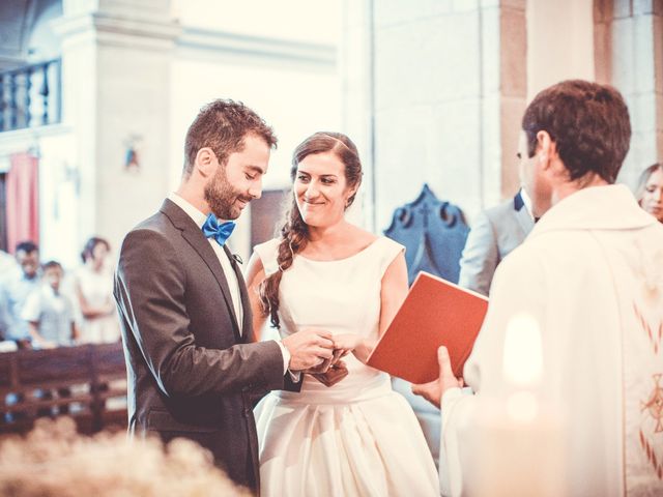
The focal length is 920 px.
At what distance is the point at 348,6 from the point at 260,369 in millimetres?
3277

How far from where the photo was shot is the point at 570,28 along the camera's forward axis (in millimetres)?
4844

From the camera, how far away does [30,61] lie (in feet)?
54.4

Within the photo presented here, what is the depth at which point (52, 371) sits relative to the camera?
6.75 meters

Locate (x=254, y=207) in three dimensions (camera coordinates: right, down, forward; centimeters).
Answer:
(-107, -57, 1273)

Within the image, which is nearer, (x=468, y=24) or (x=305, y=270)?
(x=305, y=270)

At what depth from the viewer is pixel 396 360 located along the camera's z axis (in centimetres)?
221

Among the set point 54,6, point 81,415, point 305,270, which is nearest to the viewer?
point 305,270

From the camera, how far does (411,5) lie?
477 centimetres

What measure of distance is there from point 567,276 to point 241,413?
1.15 m

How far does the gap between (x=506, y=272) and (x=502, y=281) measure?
0.02 m

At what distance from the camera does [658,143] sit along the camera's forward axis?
488 cm

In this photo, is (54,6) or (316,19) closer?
(316,19)

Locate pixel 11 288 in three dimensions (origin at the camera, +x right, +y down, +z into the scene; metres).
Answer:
(-2.97, 0.37, 8.55)

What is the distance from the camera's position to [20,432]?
638cm

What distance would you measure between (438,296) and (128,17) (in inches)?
396

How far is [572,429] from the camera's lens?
163cm

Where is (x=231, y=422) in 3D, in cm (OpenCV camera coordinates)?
(-27, 46, 245)

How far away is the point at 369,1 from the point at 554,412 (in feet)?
14.3

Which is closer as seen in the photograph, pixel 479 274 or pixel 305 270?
pixel 305 270

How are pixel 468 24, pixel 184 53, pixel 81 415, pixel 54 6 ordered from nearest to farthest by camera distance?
pixel 468 24 → pixel 81 415 → pixel 184 53 → pixel 54 6

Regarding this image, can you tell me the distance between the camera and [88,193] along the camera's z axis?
37.2 ft

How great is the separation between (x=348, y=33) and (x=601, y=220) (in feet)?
11.9
